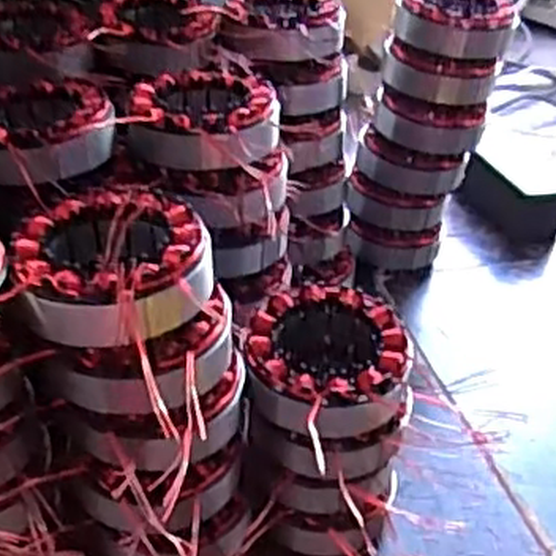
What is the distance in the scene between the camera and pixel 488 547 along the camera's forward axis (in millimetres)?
537

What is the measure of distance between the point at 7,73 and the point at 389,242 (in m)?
0.343

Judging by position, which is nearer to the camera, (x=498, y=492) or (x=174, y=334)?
(x=174, y=334)

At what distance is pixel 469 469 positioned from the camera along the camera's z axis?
23.29 inches

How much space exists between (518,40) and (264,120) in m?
0.820

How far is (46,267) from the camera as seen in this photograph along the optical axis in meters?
0.365

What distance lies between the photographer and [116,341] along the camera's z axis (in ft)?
1.158

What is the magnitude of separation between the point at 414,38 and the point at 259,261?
227 mm

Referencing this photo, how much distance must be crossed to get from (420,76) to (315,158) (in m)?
0.111

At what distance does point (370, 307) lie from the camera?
478mm

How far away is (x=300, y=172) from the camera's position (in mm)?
642

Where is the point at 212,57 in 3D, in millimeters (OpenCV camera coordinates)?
(-45, -148, 601)

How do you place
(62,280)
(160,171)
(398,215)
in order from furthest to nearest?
(398,215), (160,171), (62,280)

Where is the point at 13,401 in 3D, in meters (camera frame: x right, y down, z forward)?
(-0.119, 0.056, 0.391)

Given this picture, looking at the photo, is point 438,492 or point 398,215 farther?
point 398,215

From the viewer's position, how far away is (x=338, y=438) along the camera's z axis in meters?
0.444

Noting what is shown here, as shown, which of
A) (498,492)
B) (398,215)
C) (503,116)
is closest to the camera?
(498,492)

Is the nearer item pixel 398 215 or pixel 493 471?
pixel 493 471

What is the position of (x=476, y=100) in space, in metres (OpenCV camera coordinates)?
(0.151, -0.135, 0.689)

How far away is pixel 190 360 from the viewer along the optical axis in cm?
37.7

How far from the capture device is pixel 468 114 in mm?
691

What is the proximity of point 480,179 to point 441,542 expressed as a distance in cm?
40.6
